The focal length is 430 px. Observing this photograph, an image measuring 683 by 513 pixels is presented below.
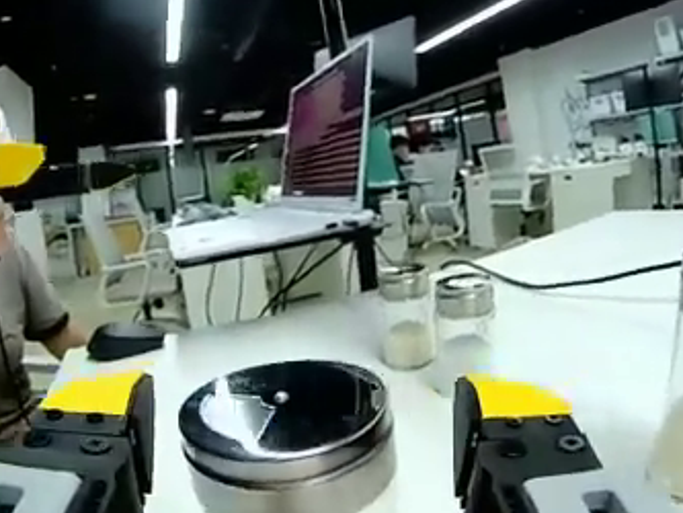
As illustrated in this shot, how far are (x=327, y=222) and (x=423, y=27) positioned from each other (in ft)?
15.355

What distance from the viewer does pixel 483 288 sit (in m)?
0.298

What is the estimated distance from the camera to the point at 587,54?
4250 millimetres

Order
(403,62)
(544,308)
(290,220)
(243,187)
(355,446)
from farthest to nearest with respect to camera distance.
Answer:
(243,187)
(403,62)
(290,220)
(544,308)
(355,446)

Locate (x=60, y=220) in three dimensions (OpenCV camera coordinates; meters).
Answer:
(-3.456, -0.321, 4.524)

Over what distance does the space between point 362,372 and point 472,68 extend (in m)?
5.656

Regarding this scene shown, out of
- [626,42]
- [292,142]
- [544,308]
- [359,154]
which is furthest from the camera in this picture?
[626,42]

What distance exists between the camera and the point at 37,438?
6.6 cm

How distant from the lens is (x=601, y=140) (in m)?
4.295

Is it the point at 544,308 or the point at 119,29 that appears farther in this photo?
the point at 119,29

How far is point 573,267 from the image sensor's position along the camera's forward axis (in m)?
0.576

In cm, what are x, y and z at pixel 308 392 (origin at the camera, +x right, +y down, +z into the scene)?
(-0.8, 3.6, 10.8)

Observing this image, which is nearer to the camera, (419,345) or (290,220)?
(419,345)

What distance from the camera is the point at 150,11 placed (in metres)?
3.132

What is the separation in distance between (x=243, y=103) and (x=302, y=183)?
4.471 meters

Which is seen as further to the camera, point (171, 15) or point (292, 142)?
point (171, 15)

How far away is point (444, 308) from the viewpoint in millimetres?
306

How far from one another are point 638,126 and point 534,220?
1.921 metres

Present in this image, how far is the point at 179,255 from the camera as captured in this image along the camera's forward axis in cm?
48.4

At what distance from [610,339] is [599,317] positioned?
5.9 cm

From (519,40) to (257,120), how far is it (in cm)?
347.6

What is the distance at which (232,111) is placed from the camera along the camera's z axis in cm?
477.3

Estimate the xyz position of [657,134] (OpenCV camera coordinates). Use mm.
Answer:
(2733, -887, 2860)
